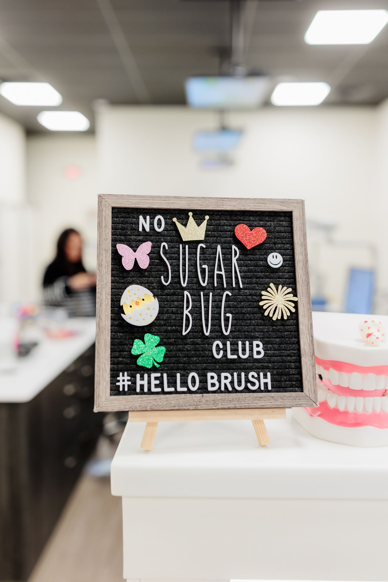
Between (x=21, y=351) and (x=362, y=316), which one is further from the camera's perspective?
(x=21, y=351)

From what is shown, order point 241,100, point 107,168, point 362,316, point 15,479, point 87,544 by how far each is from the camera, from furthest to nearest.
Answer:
point 107,168 → point 241,100 → point 87,544 → point 15,479 → point 362,316

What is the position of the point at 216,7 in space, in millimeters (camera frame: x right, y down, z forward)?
(132, -1669, 2473)

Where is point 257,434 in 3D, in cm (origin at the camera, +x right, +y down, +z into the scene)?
(10, 23, 67)

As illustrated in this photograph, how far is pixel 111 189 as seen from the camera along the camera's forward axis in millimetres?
4324

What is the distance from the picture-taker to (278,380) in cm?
64

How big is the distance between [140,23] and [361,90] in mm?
2204

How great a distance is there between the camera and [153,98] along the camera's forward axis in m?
4.06

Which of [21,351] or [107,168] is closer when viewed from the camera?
[21,351]

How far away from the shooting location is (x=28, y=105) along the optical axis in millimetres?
4203

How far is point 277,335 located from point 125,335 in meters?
0.23

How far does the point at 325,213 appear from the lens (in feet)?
14.4

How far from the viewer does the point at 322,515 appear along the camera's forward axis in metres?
0.63

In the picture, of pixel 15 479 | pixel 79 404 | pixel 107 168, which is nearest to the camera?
pixel 15 479

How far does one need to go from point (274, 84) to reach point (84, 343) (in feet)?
9.08

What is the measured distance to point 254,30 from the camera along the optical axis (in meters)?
2.74

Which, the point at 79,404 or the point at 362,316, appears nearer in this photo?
the point at 362,316

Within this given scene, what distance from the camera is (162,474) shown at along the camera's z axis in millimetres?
619

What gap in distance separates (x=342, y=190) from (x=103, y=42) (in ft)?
8.78

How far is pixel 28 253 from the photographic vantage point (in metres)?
5.21

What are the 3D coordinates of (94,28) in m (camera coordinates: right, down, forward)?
(-0.65, -1.70, 2.72)

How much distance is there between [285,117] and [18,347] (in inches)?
140

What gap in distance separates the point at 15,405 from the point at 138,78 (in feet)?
9.89
